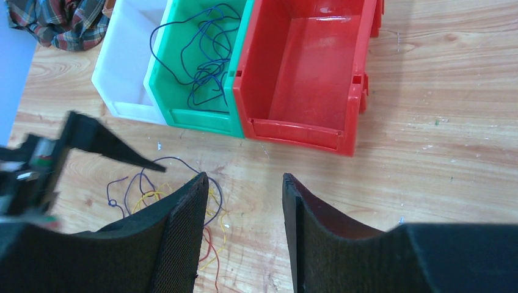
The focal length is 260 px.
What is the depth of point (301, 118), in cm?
30.9
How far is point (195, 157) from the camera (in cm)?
36.7
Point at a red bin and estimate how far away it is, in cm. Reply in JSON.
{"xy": [301, 83], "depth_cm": 31.7}
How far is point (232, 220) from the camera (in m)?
0.324
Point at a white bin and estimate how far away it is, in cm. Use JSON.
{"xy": [123, 61], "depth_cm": 40.2}
